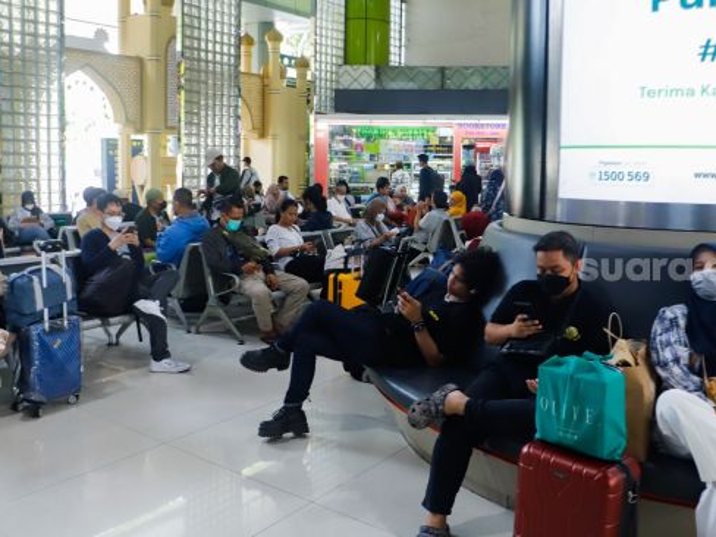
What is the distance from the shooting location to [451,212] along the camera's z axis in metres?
10.5

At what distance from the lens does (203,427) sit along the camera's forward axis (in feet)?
15.1

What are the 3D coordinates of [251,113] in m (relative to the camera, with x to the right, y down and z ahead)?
(-2.81, -4.09, 21.30)

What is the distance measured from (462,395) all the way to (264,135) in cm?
1914

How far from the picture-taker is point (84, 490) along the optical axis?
12.2 feet

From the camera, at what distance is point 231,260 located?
6804mm

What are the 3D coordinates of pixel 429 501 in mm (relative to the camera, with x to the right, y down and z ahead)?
(288, 944, 3297)

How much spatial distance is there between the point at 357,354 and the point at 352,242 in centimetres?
462

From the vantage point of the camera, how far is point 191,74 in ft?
49.8

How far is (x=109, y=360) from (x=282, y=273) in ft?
5.40

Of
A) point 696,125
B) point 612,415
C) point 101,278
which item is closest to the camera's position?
point 612,415

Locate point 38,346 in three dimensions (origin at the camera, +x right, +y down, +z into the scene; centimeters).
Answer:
(-187, 46, 469)

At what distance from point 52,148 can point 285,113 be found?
10.3 m

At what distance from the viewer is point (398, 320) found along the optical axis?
14.1ft

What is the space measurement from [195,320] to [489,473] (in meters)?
4.25

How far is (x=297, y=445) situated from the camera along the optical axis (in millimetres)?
4375

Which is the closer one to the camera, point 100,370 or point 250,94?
point 100,370

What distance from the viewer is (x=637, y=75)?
3.84 m

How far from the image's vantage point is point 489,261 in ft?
14.1

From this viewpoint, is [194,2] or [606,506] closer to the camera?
[606,506]

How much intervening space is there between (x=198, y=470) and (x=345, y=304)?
272 centimetres

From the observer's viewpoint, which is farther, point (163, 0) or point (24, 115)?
point (163, 0)

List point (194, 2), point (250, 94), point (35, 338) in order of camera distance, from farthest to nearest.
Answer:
1. point (250, 94)
2. point (194, 2)
3. point (35, 338)
